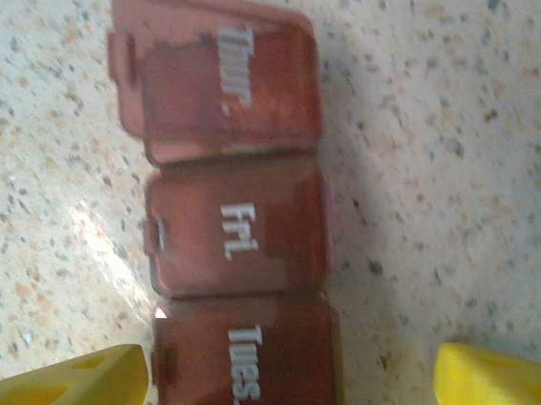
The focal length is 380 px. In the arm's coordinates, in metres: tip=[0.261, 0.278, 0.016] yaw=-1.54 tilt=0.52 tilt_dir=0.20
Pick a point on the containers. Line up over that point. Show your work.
Containers: at (236, 249)
Where the gripper would land: (289, 363)
Gap right in the picture ≈ -0.010 m
Gap up in the picture ≈ 0.028 m
Picture right, in the arm's axes = (cos(yaw), sin(yaw)) = (cos(-1.54), sin(-1.54)) = (0.031, -1.000)
Picture up, in the arm's axes = (-sin(yaw), cos(yaw)) = (1.000, 0.031)
Move = gap right · picture right + gap up · picture up = -0.010 · (0.031, -1.000) + 0.028 · (1.000, 0.031) = (0.028, 0.011) m
Goal = tip + move = (0.261, 0.278) + (0.028, 0.011) = (0.289, 0.289) m
Distance to move = √(0.028² + 0.011²) = 0.030 m
Lined up to begin with (within 0.02 m)? 0.030 ≥ 0.02, so no
